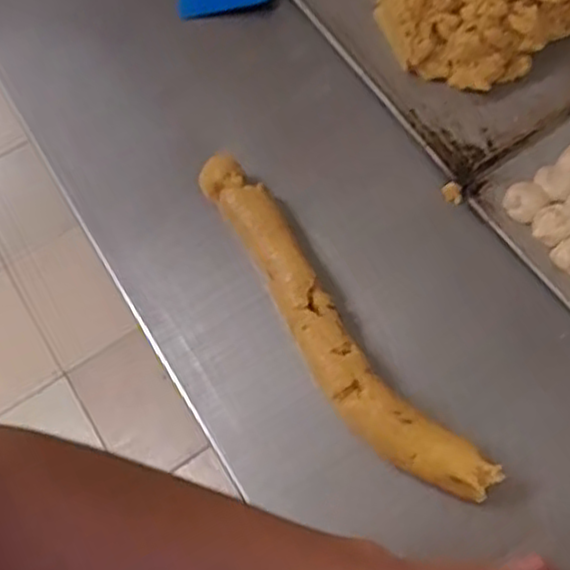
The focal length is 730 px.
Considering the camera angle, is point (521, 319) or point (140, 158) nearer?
point (521, 319)

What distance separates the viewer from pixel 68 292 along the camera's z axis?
1727 millimetres

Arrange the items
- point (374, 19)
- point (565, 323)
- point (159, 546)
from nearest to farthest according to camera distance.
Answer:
1. point (159, 546)
2. point (565, 323)
3. point (374, 19)

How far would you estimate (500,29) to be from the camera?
0.60 metres

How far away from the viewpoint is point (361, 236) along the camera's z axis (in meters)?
0.59

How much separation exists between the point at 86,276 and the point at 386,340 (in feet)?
4.19

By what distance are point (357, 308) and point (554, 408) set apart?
16.4 cm

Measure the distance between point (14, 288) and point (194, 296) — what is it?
1242 millimetres

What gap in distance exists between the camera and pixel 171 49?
0.73 metres

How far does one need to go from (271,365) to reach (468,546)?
0.19 m

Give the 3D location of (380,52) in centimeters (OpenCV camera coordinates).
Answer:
(8.8, -21.2, 66.0)

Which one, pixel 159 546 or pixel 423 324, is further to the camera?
pixel 423 324

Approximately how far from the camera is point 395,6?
627 mm

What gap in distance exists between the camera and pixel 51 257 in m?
1.68

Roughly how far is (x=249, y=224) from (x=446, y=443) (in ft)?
0.77

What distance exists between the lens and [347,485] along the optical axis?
507 mm

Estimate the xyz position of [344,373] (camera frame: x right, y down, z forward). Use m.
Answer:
(0.042, 0.062, 0.506)

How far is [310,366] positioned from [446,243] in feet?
0.49

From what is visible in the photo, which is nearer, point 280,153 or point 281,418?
point 281,418

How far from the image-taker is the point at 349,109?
24.97 inches

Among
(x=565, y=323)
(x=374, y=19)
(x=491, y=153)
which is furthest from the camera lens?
(x=374, y=19)

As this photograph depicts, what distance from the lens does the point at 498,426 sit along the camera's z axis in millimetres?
510

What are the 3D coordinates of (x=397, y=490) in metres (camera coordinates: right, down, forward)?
(0.078, 0.143, 0.496)
